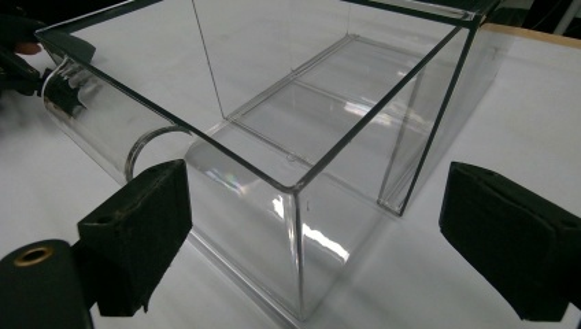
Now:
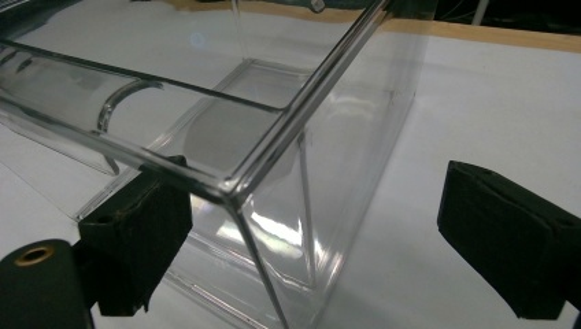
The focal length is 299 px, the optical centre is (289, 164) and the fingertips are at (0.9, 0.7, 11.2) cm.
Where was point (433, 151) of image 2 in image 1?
[508, 119]
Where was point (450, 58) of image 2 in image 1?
[530, 54]
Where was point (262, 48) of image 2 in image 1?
[364, 29]
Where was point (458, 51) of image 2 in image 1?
[538, 50]
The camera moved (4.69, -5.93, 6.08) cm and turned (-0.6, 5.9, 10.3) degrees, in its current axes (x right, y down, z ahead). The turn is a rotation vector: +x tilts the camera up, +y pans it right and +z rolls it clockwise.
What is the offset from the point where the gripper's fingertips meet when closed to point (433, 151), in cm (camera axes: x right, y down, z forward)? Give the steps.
Same point in image 1: (508, 119)
Lens distortion: small
Without the rotation = (508, 119) rotated by (0.6, -5.9, -10.3) degrees = (454, 85)
Shift in y = 85 − 151 = -66 px
Pixels from centre = 85 − 164 = -79 px
Depth = (focal length × move down − pixels from centre × move ahead) ÷ shift = (299 × (-5.93) − (-79) × 6.08) ÷ (-66) = (-1773.07 − (-480.32)) ÷ (-66) = -1292.75 ÷ (-66) = 19.6 cm
Right of the camera = (x − centre x) × depth ÷ focal length = (433 − 289) × 19.6 ÷ 299 = 9.4 cm
Down from the camera = (y − centre y) × depth ÷ focal length = (151 − 164) × 19.6 ÷ 299 = -0.9 cm
From the fingertips = (right, down, depth) − fingertips = (9.4, -0.9, 19.6) − (0.9, 0.7, 11.2) = (8.5, -1.6, 8.4) cm
Would closing now pinch that exact spot? no
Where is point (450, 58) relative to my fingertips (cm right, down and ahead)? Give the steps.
Same point in image 1: (530, 54)
Lens distortion: small
Without the rotation = (530, 54) rotated by (0.6, -5.9, -10.3) degrees = (462, 22)
Shift in y = 22 − 58 = -36 px
Pixels from centre = 22 − 164 = -142 px
Depth = (focal length × move down − pixels from centre × move ahead) ÷ shift = (299 × (-5.93) − (-142) × 6.08) ÷ (-36) = (-1773.07 − (-863.36)) ÷ (-36) = -909.71 ÷ (-36) = 25.3 cm
Right of the camera = (x − centre x) × depth ÷ focal length = (450 − 289) × 25.3 ÷ 299 = 13.6 cm
Down from the camera = (y − centre y) × depth ÷ focal length = (58 − 164) × 25.3 ÷ 299 = -9.0 cm
From the fingertips = (right, down, depth) − fingertips = (13.6, -9.0, 25.3) − (0.9, 0.7, 11.2) = (12.7, -9.7, 14.1) cm
Would closing now pinch that exact spot? no
